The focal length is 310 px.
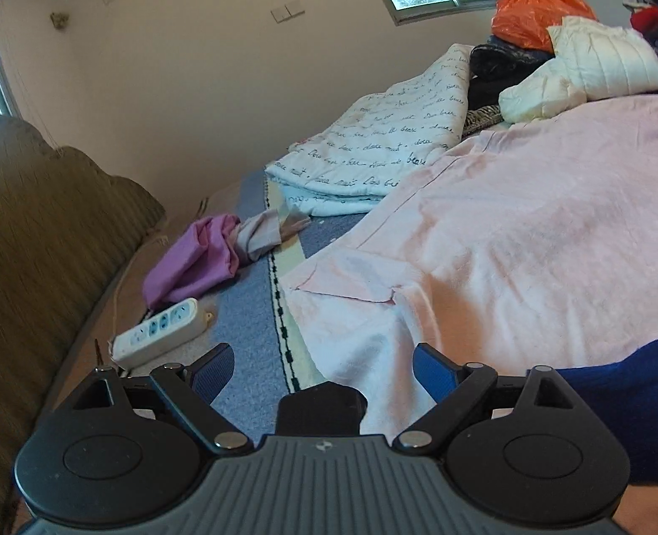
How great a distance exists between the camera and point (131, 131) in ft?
4.787

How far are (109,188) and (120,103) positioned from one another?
72.3cm

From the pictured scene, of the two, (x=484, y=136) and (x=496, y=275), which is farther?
(x=484, y=136)

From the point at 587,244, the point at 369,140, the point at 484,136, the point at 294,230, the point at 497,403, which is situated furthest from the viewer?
the point at 369,140

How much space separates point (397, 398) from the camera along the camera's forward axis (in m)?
0.183

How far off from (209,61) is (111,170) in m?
0.882

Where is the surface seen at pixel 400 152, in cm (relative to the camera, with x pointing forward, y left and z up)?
(52.4, -12.8, 20.5)

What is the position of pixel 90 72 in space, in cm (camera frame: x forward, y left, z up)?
(120.8, 145.4, 121.0)

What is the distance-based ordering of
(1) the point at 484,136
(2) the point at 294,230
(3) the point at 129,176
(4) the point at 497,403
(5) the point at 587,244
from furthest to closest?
(3) the point at 129,176 > (2) the point at 294,230 > (1) the point at 484,136 > (5) the point at 587,244 > (4) the point at 497,403

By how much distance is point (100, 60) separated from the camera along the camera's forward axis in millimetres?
1195

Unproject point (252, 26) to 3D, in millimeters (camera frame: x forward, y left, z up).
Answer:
(1330, 418, 1349)

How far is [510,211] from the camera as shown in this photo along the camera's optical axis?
285 millimetres

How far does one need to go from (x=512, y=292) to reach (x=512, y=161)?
0.833 ft

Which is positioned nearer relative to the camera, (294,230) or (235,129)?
(294,230)

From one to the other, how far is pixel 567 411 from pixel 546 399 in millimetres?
17

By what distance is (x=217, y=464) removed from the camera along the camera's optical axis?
0.052 m

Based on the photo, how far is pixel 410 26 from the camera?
144.9cm

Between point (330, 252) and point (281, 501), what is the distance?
34.2 centimetres

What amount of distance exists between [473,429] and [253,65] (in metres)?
1.856

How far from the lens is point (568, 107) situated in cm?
42.6

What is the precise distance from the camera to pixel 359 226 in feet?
1.330

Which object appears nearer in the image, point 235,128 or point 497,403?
point 497,403

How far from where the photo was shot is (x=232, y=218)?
22.08 inches
